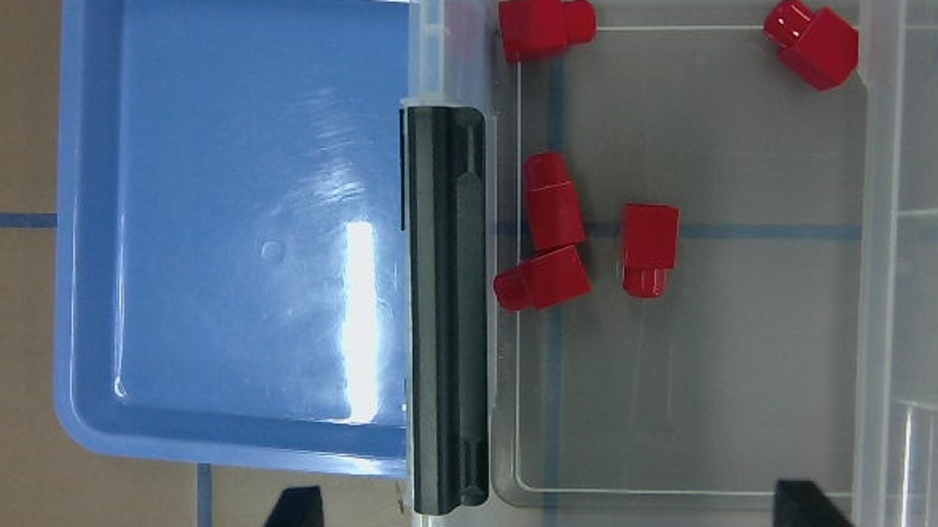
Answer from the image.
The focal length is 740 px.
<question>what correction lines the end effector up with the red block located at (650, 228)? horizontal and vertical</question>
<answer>Right 0.08m, then up 0.03m</answer>
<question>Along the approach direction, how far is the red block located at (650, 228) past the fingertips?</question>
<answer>0.29m</answer>
